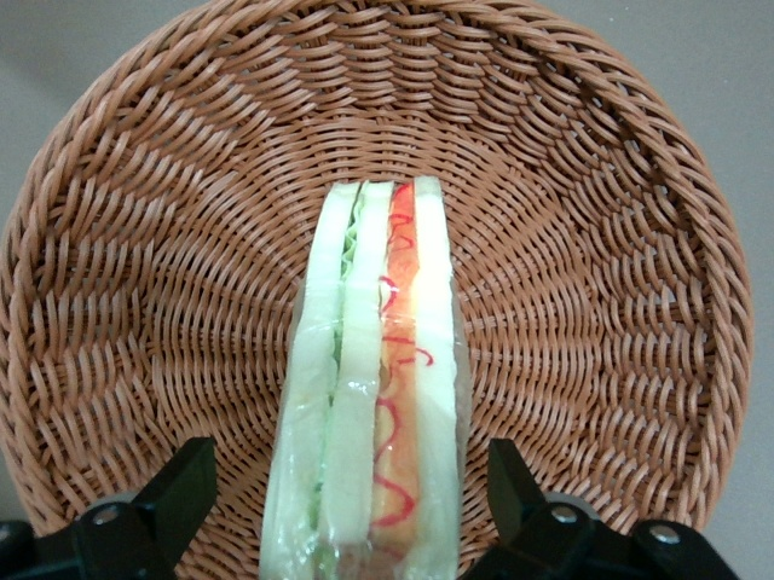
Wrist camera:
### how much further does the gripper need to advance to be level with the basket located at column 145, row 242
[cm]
For the fingertips to be even with the basket located at column 145, row 242, the arm must advance 6.2 cm.

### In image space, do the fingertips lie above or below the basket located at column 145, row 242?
In the camera image, the fingertips are below the basket located at column 145, row 242.

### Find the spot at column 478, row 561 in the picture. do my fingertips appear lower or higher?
The fingertips are higher in the picture.

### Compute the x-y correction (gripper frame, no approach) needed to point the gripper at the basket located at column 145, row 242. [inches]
In the tool frame, pointing the fingers straight at the basket located at column 145, row 242 calls for a shift of 3.9 in to the left and 2.7 in up.

